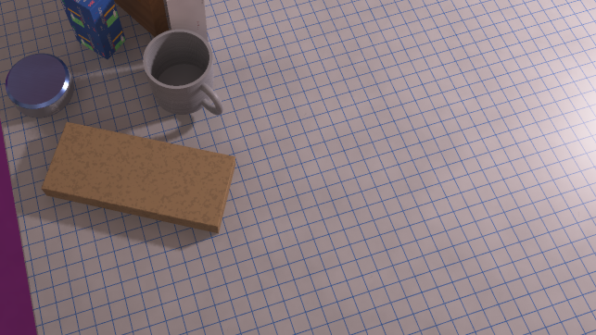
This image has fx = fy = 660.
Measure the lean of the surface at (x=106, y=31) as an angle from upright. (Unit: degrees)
0
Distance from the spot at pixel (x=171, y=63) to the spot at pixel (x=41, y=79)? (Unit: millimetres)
174
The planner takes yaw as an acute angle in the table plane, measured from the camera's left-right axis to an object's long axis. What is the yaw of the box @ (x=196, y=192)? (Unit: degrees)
11
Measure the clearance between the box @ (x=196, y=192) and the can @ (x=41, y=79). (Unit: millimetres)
32
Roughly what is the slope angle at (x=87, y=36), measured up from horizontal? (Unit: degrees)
90
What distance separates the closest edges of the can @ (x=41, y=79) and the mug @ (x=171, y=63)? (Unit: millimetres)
106
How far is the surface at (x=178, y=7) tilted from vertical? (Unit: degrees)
0
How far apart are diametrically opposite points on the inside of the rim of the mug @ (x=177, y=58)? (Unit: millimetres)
80
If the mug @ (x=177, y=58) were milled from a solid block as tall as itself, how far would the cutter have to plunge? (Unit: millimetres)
76
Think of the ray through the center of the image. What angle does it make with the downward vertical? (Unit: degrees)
22
